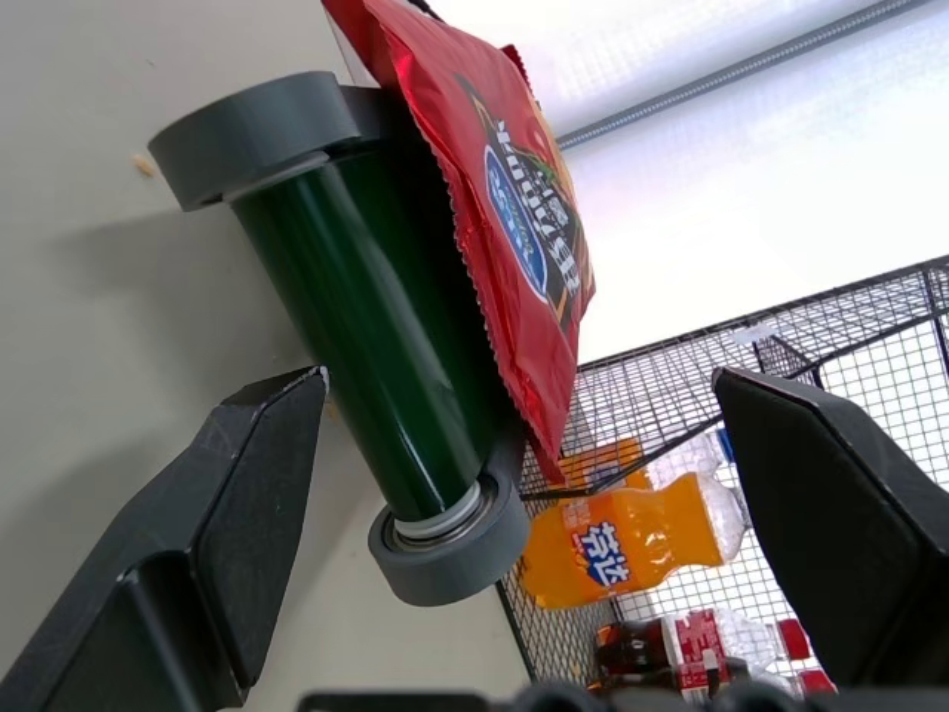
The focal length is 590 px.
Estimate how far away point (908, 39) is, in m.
0.699
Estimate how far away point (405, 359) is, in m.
0.134
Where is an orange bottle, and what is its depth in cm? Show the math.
Location: (614, 542)
Edge pixels: (620, 489), (642, 590)
Span in the image = sqrt((642 - 620)^2 + (590 - 489)^2) = 103 px
Actual span: about 5.9 cm
Distance = focal length * actual span / span in the image = 590 * 5.9 / 103 = 33.8 cm
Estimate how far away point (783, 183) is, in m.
0.782
